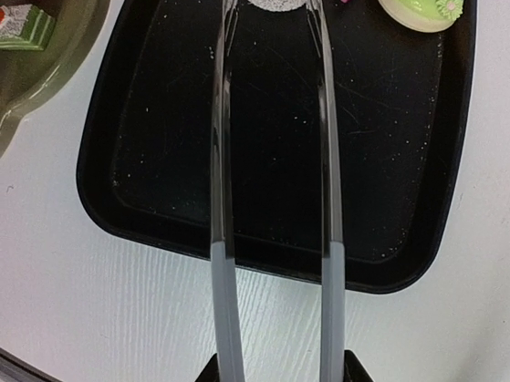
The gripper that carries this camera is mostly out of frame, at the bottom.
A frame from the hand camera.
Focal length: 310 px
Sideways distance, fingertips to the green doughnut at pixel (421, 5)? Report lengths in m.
0.09 metres to the right

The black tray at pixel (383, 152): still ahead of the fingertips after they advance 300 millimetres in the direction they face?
no

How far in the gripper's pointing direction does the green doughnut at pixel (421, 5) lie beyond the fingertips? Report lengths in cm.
about 15 centimetres

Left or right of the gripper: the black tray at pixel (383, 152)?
right

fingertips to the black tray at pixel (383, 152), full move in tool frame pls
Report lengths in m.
0.07 metres to the right, 0.03 metres up and 0.14 metres forward

